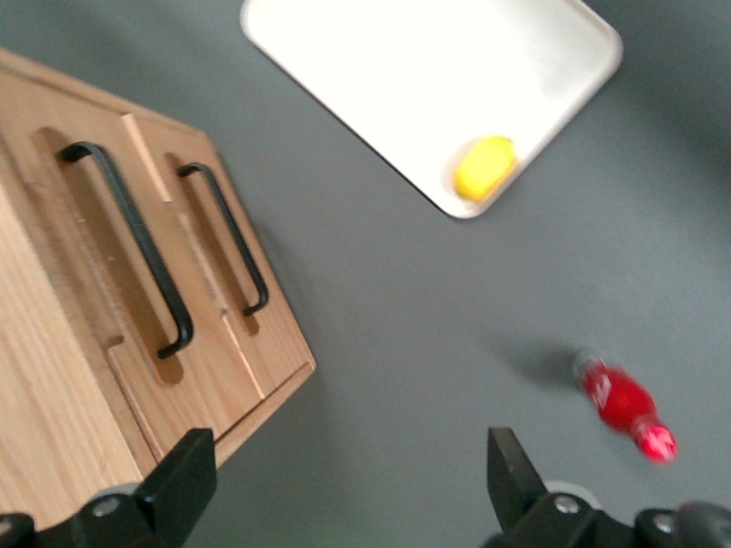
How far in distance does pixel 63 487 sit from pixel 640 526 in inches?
12.92

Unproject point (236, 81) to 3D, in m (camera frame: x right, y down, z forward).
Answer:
(-0.164, -0.245, 0.593)

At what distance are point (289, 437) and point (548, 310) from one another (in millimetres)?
384

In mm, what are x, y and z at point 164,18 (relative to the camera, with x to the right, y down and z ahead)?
(-259, -329, 601)

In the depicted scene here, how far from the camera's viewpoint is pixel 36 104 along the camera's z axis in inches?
13.44

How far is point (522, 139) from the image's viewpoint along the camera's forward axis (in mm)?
535

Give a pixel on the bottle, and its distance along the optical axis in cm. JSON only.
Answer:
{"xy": [624, 406], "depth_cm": 42.5}

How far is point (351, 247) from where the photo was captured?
59.2 cm

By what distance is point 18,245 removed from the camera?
0.913 ft

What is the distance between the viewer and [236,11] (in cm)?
58.2

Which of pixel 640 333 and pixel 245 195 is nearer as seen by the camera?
pixel 640 333

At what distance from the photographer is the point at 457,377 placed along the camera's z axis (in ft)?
1.920

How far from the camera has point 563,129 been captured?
526 millimetres

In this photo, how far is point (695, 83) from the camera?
49.4 cm

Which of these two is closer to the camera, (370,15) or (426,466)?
(370,15)

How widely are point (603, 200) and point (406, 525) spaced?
48.9 cm

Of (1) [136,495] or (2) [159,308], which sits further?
(2) [159,308]

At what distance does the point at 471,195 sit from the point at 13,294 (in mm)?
417
